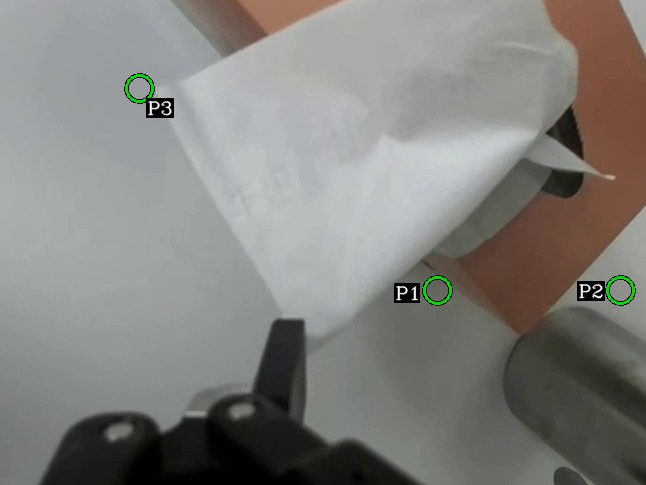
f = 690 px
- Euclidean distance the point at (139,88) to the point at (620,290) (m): 0.368
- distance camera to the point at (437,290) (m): 0.435
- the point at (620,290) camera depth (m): 0.501
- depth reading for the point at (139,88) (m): 0.329
